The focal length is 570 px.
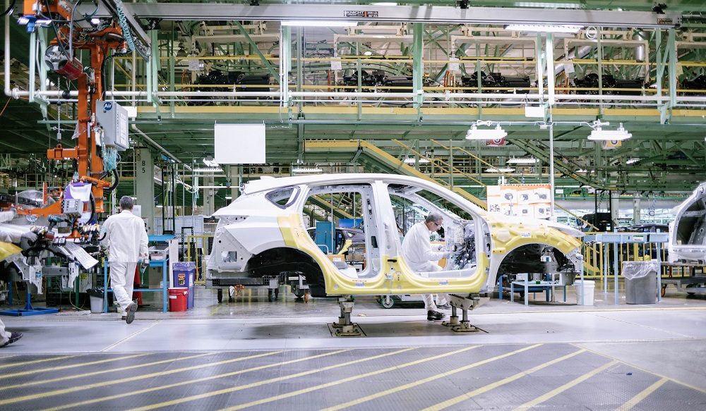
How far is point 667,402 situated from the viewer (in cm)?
416

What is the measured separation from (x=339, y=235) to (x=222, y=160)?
431 cm

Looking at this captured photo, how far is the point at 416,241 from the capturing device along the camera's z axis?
25.4 feet

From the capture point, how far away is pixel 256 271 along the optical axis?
697 cm

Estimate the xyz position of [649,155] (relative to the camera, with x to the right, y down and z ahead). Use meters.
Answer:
(11.87, -2.01, 23.03)

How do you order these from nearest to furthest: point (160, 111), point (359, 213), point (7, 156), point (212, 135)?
point (160, 111), point (212, 135), point (7, 156), point (359, 213)

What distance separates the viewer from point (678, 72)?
14883 millimetres

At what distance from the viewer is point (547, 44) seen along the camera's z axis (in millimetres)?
11102

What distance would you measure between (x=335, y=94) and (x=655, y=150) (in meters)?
14.6

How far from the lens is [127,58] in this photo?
1368 cm

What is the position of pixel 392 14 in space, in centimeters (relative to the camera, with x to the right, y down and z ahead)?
(63, -309, 928)

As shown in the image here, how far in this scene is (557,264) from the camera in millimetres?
7535

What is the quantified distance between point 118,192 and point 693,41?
26852 millimetres

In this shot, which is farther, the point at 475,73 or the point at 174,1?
the point at 475,73

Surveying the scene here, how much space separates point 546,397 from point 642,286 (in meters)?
7.13

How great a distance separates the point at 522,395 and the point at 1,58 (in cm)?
1364

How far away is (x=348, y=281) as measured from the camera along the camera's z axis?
6797 mm

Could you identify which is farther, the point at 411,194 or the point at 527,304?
the point at 527,304

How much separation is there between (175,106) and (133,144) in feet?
10.5

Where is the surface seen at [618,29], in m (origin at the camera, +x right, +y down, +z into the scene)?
(7.93, -5.24, 17.14)

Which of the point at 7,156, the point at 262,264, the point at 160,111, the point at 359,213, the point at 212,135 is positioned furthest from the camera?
the point at 359,213

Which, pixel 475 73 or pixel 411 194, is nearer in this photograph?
pixel 411 194

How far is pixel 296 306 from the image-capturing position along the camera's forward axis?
34.9 feet
